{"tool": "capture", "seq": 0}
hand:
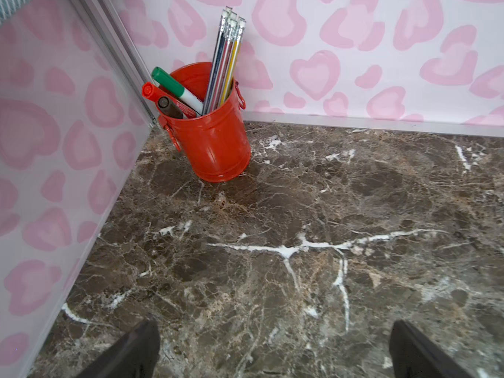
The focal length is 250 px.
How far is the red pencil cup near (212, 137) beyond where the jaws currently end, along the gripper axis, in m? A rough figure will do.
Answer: Approximately 0.23 metres.
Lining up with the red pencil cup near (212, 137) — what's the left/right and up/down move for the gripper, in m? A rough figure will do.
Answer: Left: 0.07 metres, up: 0.01 metres.
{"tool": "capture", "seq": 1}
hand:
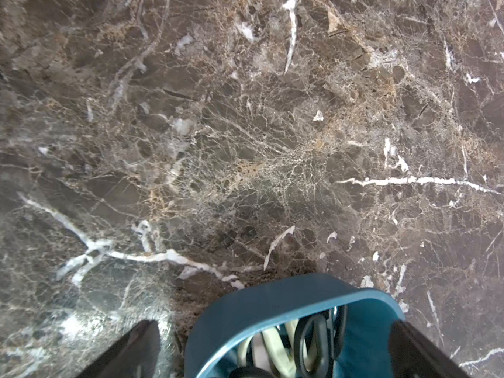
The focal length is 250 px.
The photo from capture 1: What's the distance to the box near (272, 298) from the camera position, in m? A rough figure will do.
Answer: Approximately 0.16 metres.
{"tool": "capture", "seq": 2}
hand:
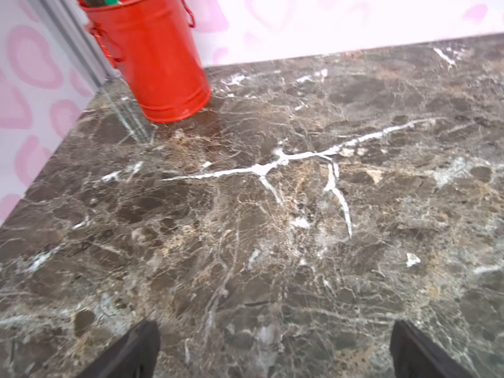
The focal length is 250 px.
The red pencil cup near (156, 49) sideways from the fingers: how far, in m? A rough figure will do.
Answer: Left: 0.12 metres.
